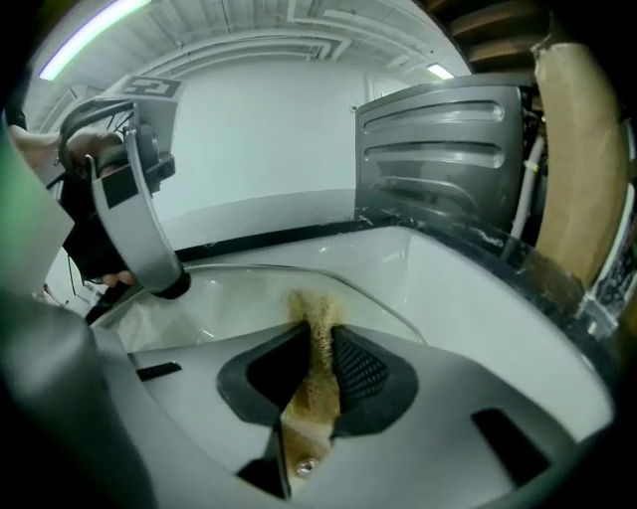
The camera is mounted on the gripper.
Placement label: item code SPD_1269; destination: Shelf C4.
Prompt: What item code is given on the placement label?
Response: The item code on the placement label is SPD_1269.

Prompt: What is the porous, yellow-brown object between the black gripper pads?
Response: A sponge

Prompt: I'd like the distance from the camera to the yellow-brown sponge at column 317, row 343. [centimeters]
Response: 9.7 cm.

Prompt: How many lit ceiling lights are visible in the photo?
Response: Two

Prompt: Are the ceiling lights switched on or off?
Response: Switched on

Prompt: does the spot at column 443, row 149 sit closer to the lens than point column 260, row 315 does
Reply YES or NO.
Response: NO.

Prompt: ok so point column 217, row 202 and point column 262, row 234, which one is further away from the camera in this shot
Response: Point column 217, row 202.

